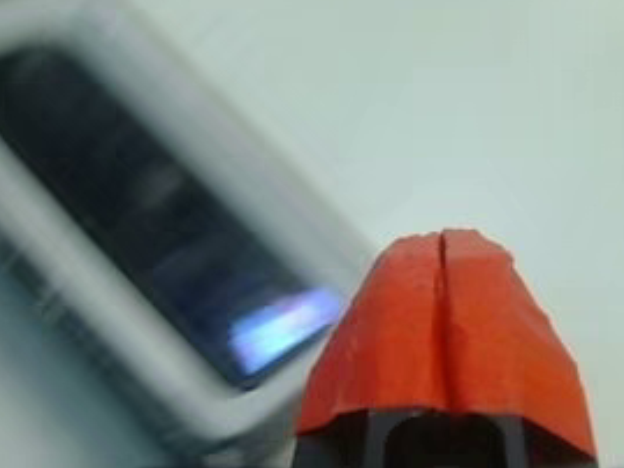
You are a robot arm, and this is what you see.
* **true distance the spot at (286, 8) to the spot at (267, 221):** 9.6cm
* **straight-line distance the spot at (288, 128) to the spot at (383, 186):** 2.9cm
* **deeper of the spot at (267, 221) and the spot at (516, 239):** the spot at (516, 239)
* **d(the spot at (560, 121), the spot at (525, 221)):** 4.5cm
